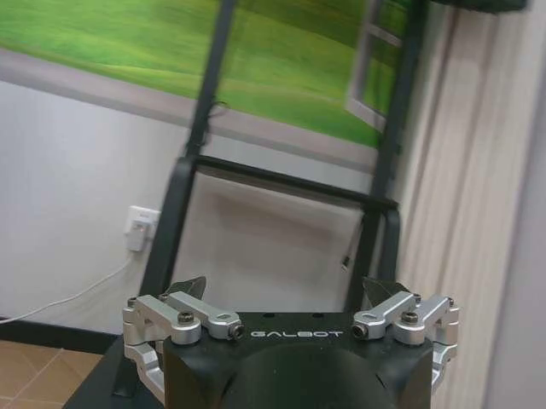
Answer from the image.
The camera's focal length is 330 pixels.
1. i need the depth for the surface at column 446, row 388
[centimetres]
~93.1 centimetres
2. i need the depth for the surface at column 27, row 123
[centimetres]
~90.2 centimetres
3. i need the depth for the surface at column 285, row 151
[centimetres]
~102.0 centimetres
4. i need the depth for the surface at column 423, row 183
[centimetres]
~94.2 centimetres
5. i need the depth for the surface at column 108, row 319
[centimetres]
~95.0 centimetres
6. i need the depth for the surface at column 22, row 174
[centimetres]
~90.5 centimetres
